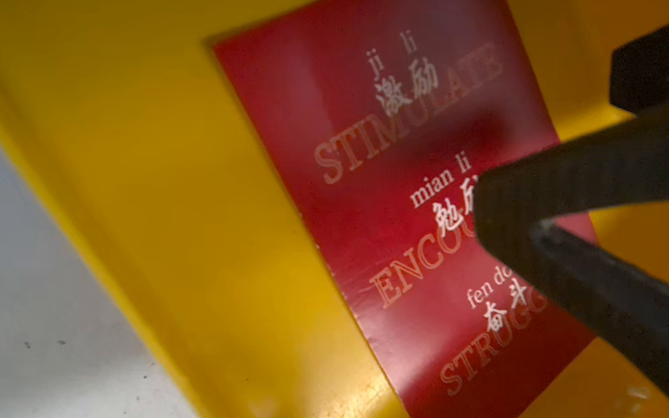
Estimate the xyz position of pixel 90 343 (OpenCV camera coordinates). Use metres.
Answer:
(-0.090, 0.048, 0.165)

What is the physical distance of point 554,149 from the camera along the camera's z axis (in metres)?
0.08

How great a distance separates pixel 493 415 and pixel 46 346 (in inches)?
6.31

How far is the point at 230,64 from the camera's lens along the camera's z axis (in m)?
0.12

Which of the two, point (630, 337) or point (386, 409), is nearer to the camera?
point (630, 337)

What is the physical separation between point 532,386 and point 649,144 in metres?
0.12

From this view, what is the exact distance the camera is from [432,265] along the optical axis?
0.458ft

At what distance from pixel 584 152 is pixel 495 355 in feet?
0.31

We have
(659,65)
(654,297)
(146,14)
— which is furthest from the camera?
(659,65)

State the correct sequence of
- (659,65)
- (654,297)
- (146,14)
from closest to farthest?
(654,297) → (146,14) → (659,65)

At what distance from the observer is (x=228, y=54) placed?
0.389 ft

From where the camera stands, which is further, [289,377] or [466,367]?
[466,367]

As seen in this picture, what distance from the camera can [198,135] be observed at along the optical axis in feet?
0.37

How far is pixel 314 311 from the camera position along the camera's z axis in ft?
0.40

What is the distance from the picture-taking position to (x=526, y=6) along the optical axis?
16.6cm

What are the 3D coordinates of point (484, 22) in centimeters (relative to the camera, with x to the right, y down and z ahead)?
(5.0, -5.6, 15.7)

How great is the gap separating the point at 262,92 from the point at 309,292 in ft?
0.17

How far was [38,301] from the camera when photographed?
0.16m

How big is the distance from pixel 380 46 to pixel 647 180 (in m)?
0.09

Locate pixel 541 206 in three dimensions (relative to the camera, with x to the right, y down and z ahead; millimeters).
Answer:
(38, 0, 82)

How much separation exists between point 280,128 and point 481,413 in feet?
0.35

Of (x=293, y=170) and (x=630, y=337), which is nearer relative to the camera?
(x=630, y=337)

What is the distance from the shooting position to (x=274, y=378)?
4.57 inches
